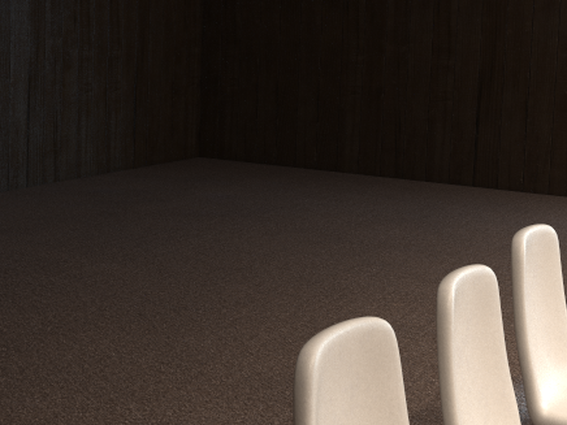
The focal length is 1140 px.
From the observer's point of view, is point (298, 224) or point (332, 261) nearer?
point (332, 261)

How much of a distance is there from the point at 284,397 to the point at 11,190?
16.4 ft

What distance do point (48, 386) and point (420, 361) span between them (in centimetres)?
159

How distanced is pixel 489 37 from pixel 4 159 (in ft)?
13.8

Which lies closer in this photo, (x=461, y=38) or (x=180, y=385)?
(x=180, y=385)

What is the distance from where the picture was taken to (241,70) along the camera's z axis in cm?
1099

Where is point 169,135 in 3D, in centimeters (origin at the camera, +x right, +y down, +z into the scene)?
(-109, -73, 1082)

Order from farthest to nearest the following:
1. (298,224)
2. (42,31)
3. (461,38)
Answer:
(461,38) → (42,31) → (298,224)

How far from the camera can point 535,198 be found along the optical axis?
9613 mm

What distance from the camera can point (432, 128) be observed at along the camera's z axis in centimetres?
1019

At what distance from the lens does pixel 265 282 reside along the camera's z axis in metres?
6.22

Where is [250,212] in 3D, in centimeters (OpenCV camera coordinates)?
(-25, 0, 835)

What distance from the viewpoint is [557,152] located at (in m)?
9.72

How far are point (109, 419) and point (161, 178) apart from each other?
19.2 ft

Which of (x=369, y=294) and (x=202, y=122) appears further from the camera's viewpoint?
(x=202, y=122)

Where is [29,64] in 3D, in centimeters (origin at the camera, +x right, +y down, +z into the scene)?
(-202, -118, 887)

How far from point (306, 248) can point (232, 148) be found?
4.14 m

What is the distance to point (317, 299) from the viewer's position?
19.4ft

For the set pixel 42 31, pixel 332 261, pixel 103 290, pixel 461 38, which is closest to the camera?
pixel 103 290

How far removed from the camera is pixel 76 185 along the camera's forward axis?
30.3 feet

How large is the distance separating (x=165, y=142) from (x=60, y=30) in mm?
1944

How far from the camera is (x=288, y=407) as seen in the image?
4.30 metres

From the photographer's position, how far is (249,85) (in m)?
11.0
